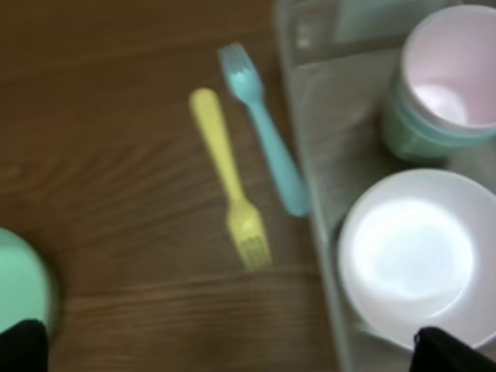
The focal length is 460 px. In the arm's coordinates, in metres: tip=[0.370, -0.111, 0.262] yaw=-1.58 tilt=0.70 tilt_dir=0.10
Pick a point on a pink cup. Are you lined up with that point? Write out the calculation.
Pink cup: pixel (475, 62)
Spot straight below the gripper: (262, 304)
Offset right in the image ~ 0.130 m
Offset up in the image ~ 0.140 m
Image right, in the arm's axes = (cos(yaw), sin(yaw)) = (cos(-1.58), sin(-1.58)) = (-0.009, -1.000)
Image up, in the arm's axes = (-sin(yaw), cos(yaw)) = (1.000, -0.009)
Move = offset right * image right + offset up * image up = 0.130 * (-0.009, -1.000) + 0.140 * (1.000, -0.009) = (0.139, -0.131) m
Goal = tip + move = (0.370, -0.111) + (0.139, -0.131) = (0.509, -0.242) m
Length of the move = sqrt(0.139**2 + (-0.131)**2) = 0.191 m
Lined up (within 0.02 m)? 0.191 >= 0.02, so no
